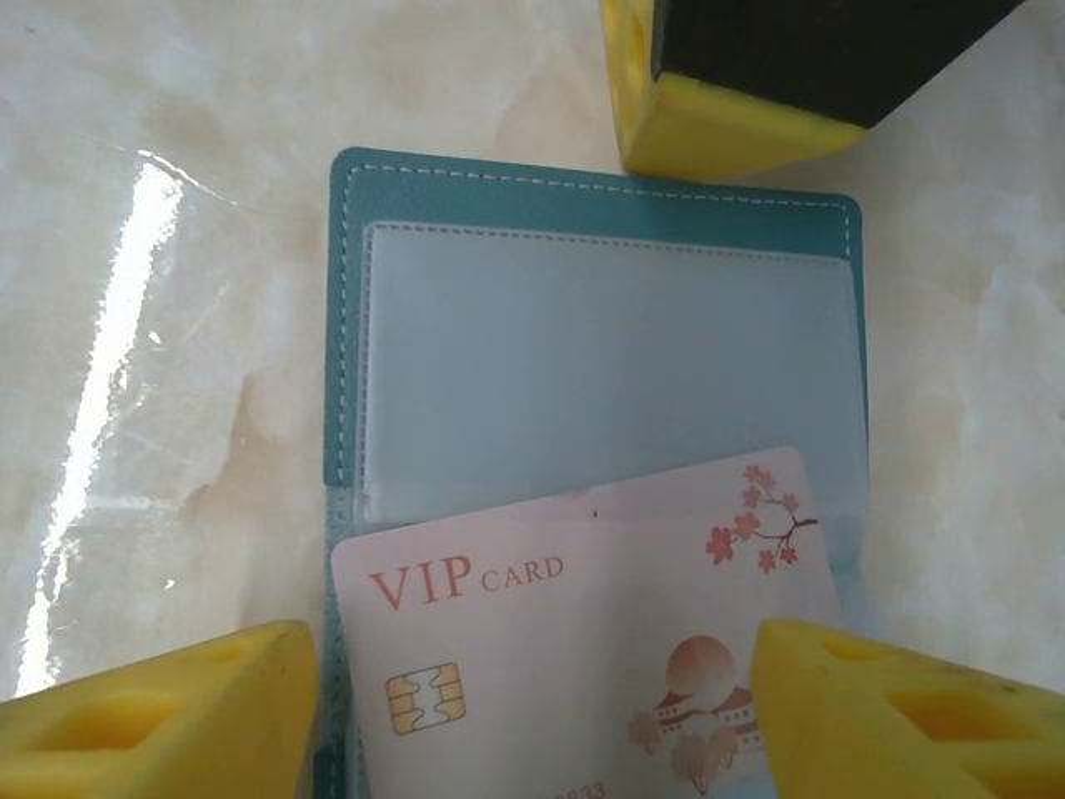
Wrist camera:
Which is nearer to the camera, would you say: the small gold chip @ 428,701 or the teal card holder @ 599,318? small gold chip
Where along the depth axis is the credit card @ 583,618, counting from the camera in centimetres? 11
Looking at the small gold chip @ 428,701, how wide is it in centimetres? 1
